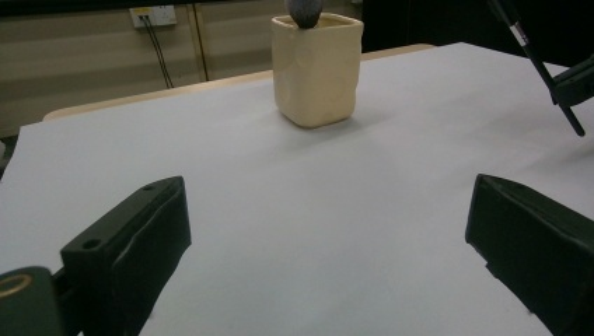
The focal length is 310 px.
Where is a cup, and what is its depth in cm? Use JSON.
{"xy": [318, 72], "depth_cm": 30.9}
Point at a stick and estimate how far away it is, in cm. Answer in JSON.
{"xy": [540, 66], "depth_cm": 25.2}
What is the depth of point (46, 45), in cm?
112.2
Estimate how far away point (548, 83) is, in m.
0.26
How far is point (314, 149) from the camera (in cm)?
31.8
